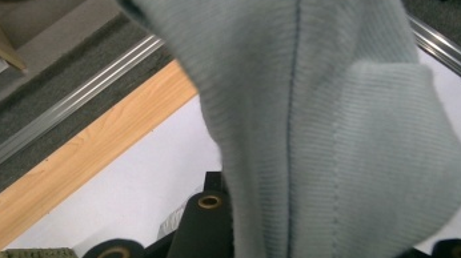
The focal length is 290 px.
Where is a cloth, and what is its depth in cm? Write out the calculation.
Position in the image: (351, 170)
Edges: (216, 141), (415, 51)
Apparent size = sqrt((415 - 216)^2 + (141 - 51)^2) = 218 px
Real size: about 4.6 cm
Distance from the camera = focal length * real size / apparent size = 290 * 4.6 / 218 = 6.1 cm
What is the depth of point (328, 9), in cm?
5.3
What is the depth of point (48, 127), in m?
1.18
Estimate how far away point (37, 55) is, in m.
1.31
